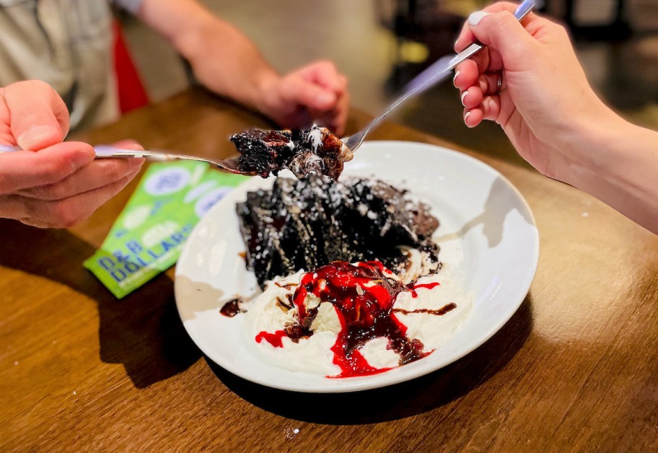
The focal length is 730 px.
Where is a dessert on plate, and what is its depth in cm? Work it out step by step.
Position in the image: (345, 277)
Opposite edges: (237, 210), (451, 333)
Apparent span = √((451 − 237)² + (333 − 210)²) = 247 px
Real span ≈ 16.3 cm
Distance from the camera = focal length × real span ÷ apparent span = 730 × 16.3 ÷ 247 = 48.2 cm
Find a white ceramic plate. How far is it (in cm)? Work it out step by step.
Position in the image: (461, 231)
Opposite edges: (178, 309), (533, 219)
Apparent span = √((533 − 178)² + (309 − 219)²) = 366 px
Real span ≈ 25.6 cm
Distance from the camera = focal length × real span ÷ apparent span = 730 × 25.6 ÷ 366 = 51.1 cm
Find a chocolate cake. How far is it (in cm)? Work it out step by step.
Position in the image: (332, 225)
Opposite edges: (241, 226), (437, 223)
Apparent span = √((437 − 241)² + (226 − 223)²) = 196 px
Real span ≈ 14.4 cm
Distance from the camera = focal length × real span ÷ apparent span = 730 × 14.4 ÷ 196 = 53.6 cm
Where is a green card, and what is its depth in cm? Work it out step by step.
Position in the image: (158, 223)
Opposite edges: (103, 283), (208, 166)
Apparent span = √((208 − 103)² + (283 − 166)²) = 157 px
Real span ≈ 12.9 cm
Distance from the camera = focal length × real span ÷ apparent span = 730 × 12.9 ÷ 157 = 60.0 cm
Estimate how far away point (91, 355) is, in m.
0.50
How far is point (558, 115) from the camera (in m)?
0.46
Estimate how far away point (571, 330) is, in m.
0.46
